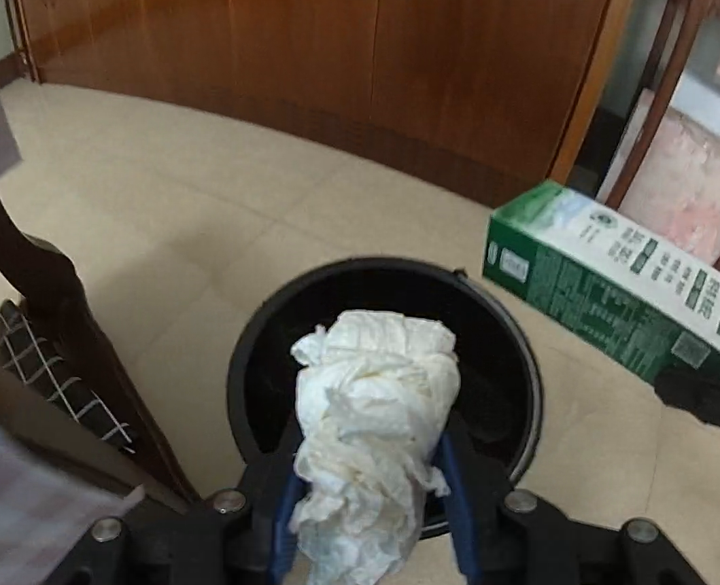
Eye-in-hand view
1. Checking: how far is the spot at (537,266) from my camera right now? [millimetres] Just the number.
163
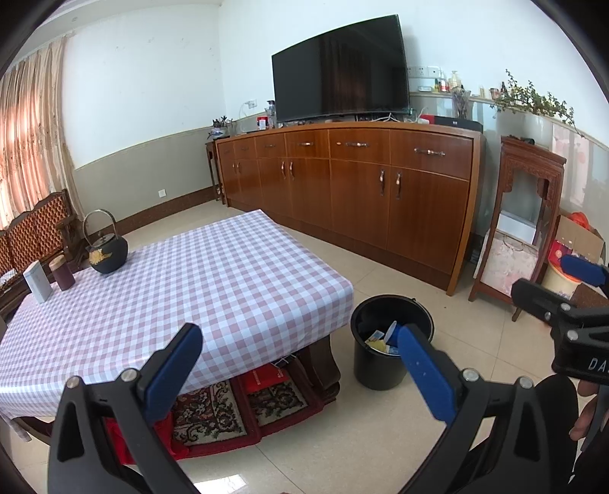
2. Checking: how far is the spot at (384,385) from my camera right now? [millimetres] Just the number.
610
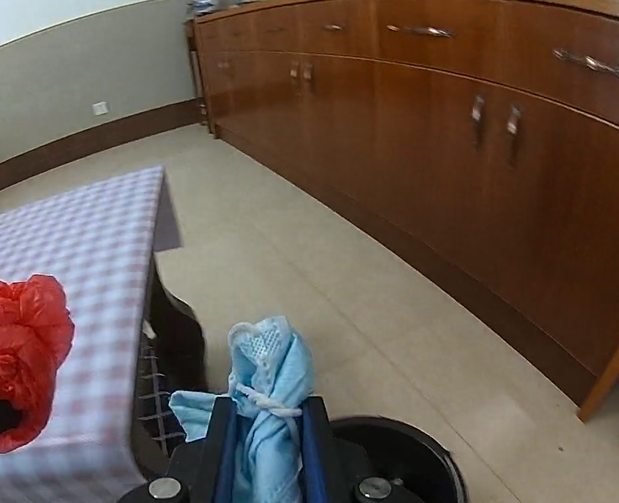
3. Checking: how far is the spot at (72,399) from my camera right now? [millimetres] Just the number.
241
